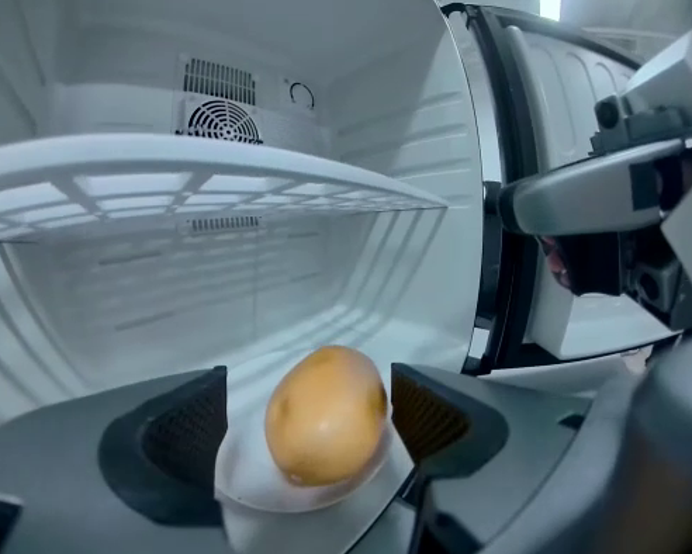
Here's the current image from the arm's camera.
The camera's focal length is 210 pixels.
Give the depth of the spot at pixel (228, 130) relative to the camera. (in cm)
~18.2 cm
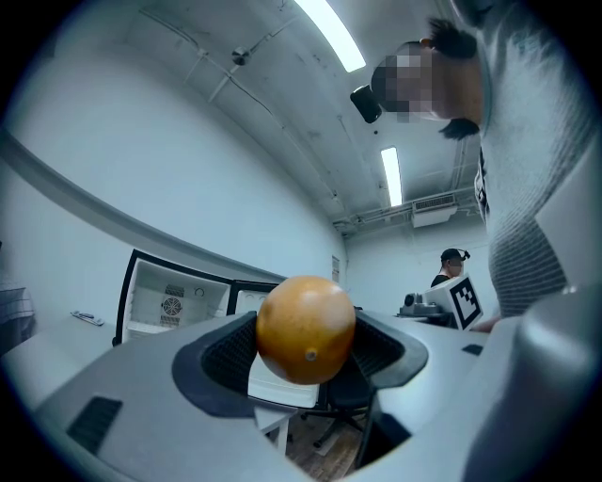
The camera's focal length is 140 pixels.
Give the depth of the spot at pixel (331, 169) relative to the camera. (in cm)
~226.7 cm
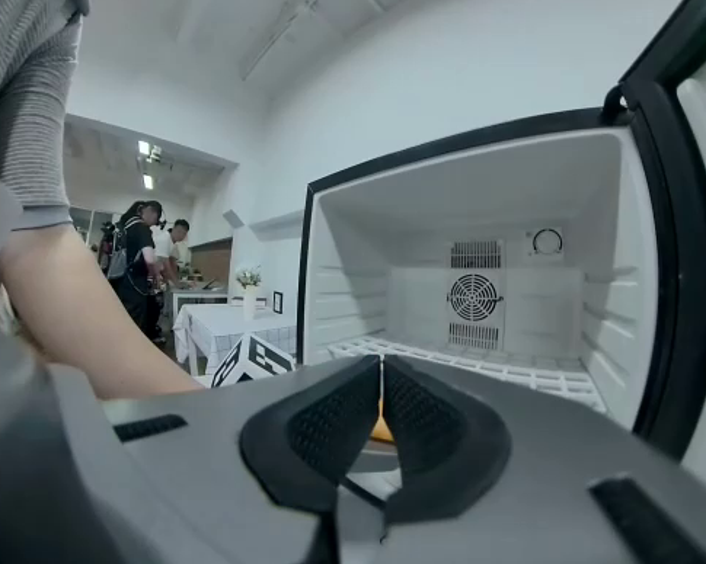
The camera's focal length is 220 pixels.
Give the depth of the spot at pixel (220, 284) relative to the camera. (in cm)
~256.5 cm
